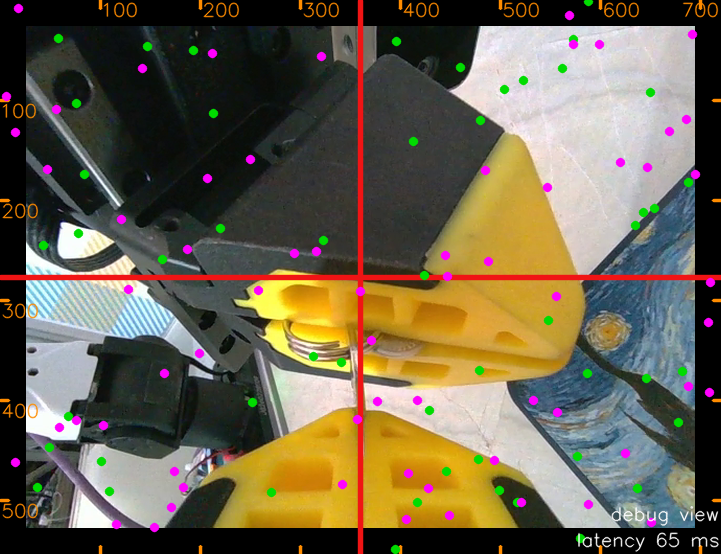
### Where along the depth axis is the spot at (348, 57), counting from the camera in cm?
About 12.2 cm.

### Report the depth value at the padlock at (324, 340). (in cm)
That's 8.3 cm.

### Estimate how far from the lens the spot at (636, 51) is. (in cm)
The camera is 24.2 cm from the spot at (636, 51).

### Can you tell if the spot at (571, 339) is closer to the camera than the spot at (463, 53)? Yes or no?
yes

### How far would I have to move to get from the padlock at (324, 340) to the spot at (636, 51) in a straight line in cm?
27.7 cm or so.

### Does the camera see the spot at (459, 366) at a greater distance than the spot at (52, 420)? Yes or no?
no

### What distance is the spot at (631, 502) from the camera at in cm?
Around 11.5 cm.

